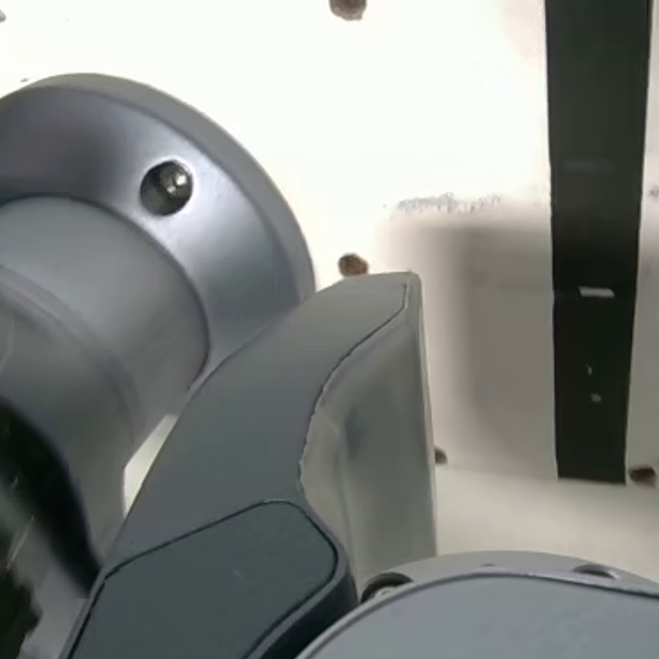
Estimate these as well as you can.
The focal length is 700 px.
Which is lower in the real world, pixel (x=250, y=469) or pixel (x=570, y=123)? pixel (x=570, y=123)
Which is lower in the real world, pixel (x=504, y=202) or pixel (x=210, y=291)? pixel (x=504, y=202)
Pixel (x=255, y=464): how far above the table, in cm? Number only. 10.1
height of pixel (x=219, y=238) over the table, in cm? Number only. 1.6
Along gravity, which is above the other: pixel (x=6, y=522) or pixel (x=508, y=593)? pixel (x=508, y=593)
